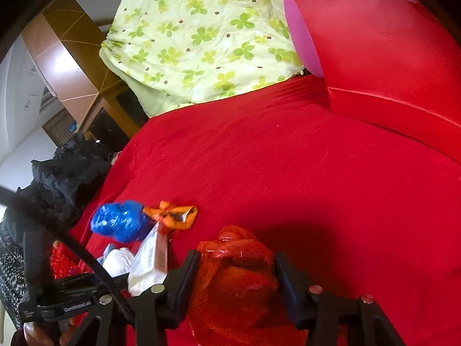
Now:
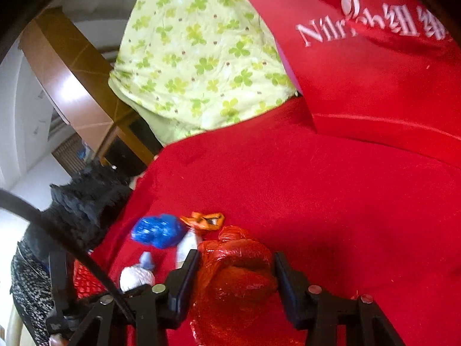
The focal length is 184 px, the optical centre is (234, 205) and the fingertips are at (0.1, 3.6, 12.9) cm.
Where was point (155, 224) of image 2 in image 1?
[115, 214]
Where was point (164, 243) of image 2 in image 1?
[126, 237]
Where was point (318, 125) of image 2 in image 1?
[332, 102]
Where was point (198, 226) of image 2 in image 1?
[162, 220]
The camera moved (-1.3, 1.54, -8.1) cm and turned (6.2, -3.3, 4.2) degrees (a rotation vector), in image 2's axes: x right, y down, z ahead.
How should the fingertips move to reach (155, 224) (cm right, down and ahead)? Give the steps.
Match in image 1: (115, 214)
Lens distortion: too large to triangulate
Depth by eye: about 31.8 cm
Right of the camera: about -14.8 cm
Down from the camera: about 3.6 cm
Offset = (right, down, depth) - fingertips = (-14.8, 3.6, 31.8) - (0.1, 3.6, 12.9) = (-14.9, 0.0, 18.9) cm
Between the fingers? no
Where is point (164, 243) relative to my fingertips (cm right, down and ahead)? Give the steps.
Match in image 1: (126, 237)
Lens distortion: too large to triangulate
Depth by eye: about 32.6 cm
Right of the camera: about -13.4 cm
Down from the camera: about 7.4 cm
Offset = (right, down, depth) - fingertips = (-13.4, 7.4, 32.6) - (0.1, 3.6, 12.9) = (-13.5, 3.8, 19.7) cm
Between the fingers? no
